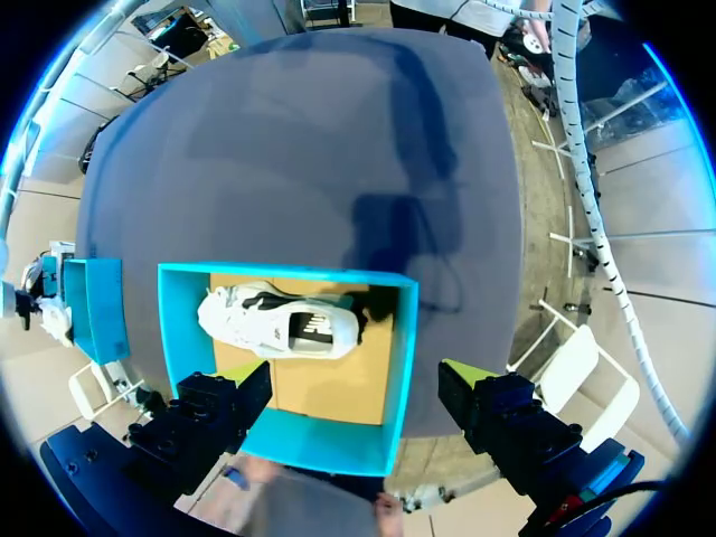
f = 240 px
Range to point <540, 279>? 1.091 meters, roughly.
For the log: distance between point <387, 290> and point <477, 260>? About 0.167 meters apart.
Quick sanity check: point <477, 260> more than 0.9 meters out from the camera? Nope.
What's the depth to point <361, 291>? The depth is 0.386 meters.
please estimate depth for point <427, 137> Looks like 0.371 meters.
